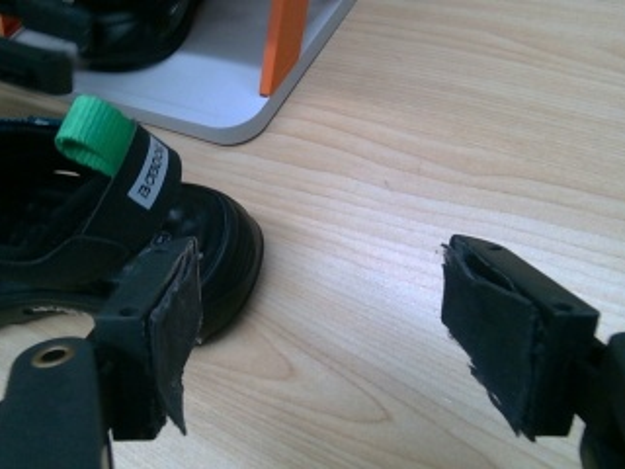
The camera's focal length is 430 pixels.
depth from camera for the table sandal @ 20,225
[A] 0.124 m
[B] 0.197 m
B
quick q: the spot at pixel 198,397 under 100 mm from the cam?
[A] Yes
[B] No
B
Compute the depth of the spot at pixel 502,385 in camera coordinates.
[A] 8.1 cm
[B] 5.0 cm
A
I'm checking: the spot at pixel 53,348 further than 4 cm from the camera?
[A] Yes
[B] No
A
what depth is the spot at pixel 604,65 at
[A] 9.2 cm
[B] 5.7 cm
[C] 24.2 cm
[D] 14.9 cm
C
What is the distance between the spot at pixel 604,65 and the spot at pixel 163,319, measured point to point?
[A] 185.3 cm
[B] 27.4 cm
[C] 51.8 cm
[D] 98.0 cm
B
